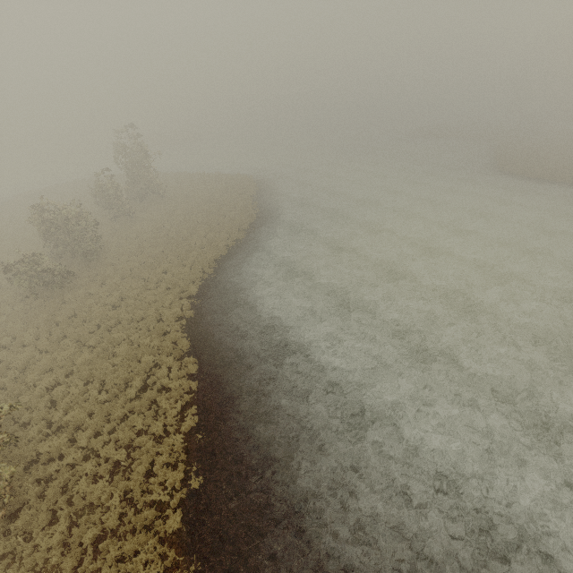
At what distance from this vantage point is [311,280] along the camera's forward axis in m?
20.3

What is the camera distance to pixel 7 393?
1319cm

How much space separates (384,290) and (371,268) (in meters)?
2.84

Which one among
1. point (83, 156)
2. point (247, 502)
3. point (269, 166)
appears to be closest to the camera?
point (247, 502)

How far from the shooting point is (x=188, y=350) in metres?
15.1

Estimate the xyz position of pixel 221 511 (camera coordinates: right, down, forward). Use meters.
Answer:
(-2.14, 7.42, 9.45)

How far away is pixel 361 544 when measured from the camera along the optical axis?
8.71 m

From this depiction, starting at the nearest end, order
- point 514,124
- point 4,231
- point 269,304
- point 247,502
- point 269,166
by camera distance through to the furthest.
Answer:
point 247,502 < point 269,304 < point 4,231 < point 269,166 < point 514,124

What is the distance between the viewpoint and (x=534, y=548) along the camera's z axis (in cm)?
857

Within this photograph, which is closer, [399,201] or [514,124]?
[399,201]

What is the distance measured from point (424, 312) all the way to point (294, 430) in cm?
1076

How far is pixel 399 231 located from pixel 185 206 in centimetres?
2255

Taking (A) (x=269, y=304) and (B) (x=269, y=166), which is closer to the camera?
(A) (x=269, y=304)

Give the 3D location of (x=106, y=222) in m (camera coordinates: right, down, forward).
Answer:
(-18.04, -6.43, 28.80)

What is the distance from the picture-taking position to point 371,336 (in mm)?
15812

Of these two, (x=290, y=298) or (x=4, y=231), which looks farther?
(x=4, y=231)

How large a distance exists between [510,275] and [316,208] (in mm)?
18462

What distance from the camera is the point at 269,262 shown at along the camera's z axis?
22328 mm

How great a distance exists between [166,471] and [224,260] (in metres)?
15.3

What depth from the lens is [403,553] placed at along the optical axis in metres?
8.53
